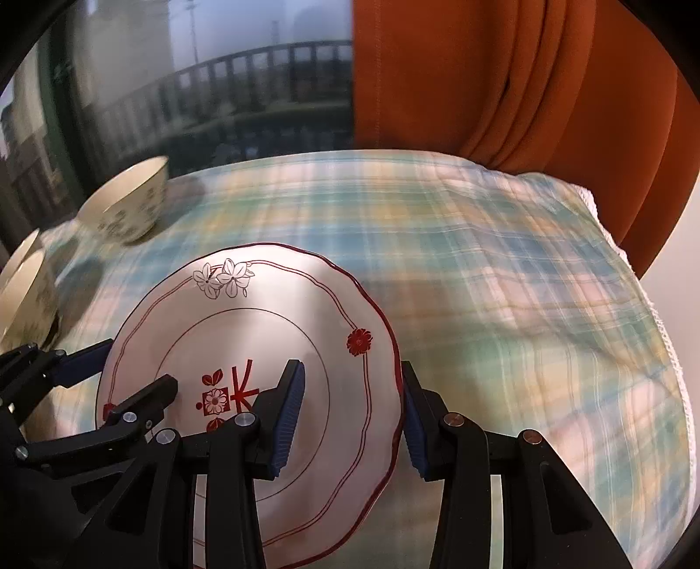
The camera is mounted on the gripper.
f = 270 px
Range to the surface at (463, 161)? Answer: 0.306 m
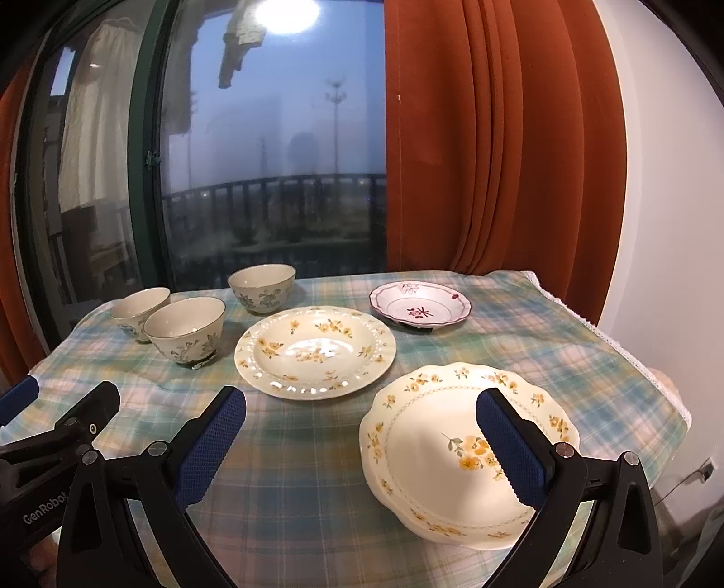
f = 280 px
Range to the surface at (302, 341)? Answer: 0.395 m
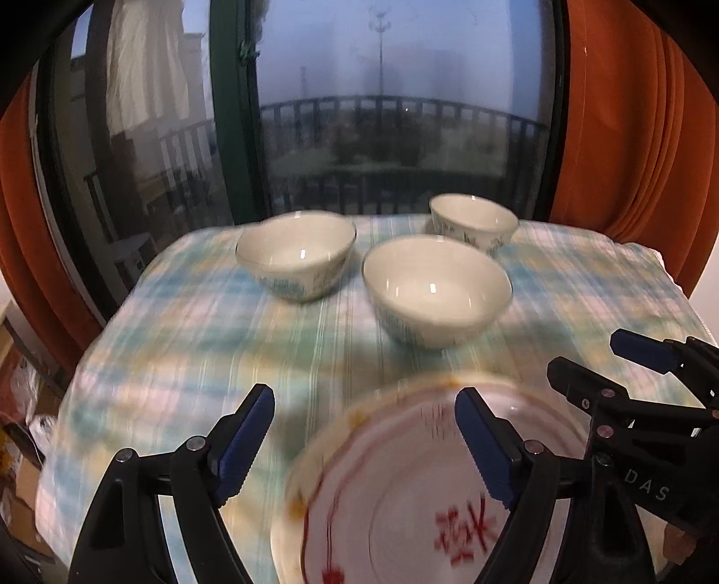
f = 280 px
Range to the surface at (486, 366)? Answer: 0.231 m
